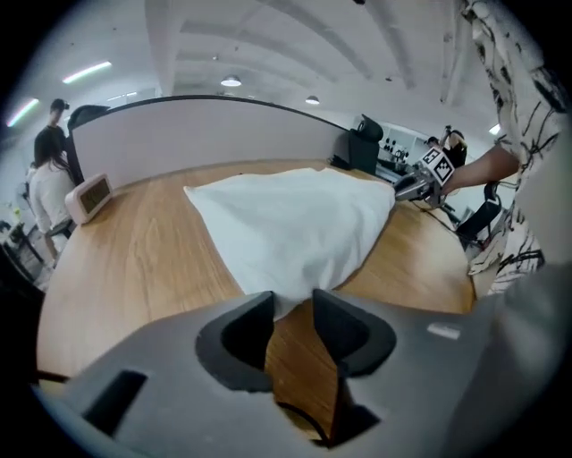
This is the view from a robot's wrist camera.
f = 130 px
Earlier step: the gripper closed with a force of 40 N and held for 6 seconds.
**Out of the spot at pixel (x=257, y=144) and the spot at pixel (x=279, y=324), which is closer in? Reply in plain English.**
Looks like the spot at pixel (x=279, y=324).

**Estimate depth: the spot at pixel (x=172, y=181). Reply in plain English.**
About 295 mm from the camera.

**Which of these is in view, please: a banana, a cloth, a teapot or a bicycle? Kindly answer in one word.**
Cloth

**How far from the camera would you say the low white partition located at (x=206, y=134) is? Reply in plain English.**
369 mm.

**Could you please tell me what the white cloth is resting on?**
The white cloth is resting on a wooden table.

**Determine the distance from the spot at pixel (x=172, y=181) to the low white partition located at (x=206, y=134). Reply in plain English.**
That's roughly 209 mm.

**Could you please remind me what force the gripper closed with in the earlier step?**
40 N

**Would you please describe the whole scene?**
A white cloth is spread on a light wooden table, with a gripper's dark jaws in the foreground and a small white device with a screen to the left. On the right, a person in a patterned top holds another gripper near the cloth's edge. Behind a low partition is a bright room with ceiling lights and other people.

